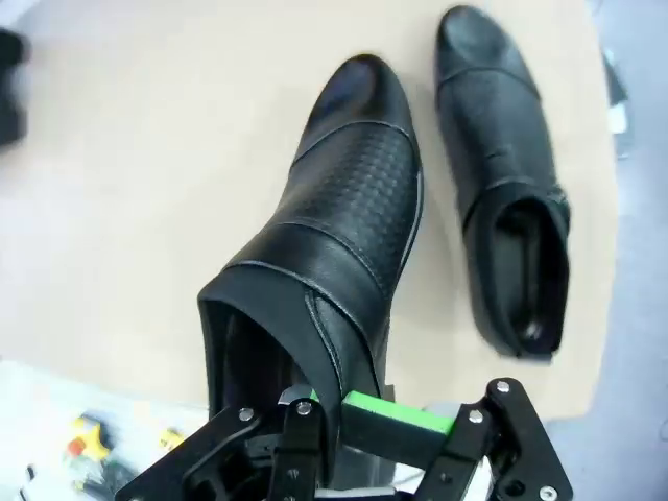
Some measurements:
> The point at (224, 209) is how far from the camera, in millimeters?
approx. 345 mm
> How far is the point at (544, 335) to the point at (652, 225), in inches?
approx. 36.6 in
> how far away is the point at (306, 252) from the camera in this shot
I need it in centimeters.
approx. 13.7 cm
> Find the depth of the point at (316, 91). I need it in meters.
approx. 0.304 m
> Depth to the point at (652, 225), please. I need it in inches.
approx. 31.2 in
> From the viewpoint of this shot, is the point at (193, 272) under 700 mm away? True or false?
true
